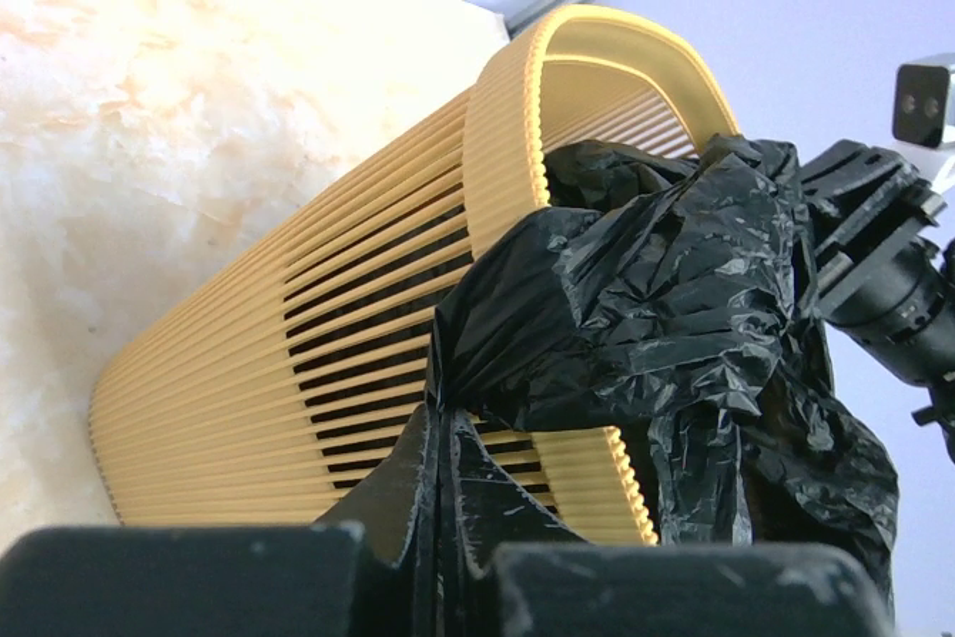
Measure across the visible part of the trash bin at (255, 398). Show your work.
True size ≈ 34.7 cm
Edges: (118, 513), (696, 55)
Size in pixels = √((696 - 118)² + (513 - 55)²) = 737 px
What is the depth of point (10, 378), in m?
0.305
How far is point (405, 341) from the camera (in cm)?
18.6
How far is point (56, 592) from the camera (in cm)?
3.2
